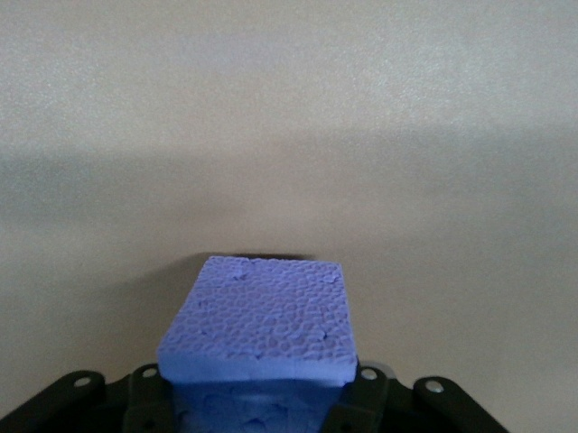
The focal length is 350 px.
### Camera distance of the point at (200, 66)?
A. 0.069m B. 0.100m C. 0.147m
C

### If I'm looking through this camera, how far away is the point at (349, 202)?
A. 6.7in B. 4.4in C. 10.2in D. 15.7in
A

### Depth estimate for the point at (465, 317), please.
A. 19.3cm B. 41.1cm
A

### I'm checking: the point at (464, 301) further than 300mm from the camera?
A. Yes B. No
B

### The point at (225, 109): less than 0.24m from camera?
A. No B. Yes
B

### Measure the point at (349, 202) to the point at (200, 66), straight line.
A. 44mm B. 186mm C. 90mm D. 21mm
C

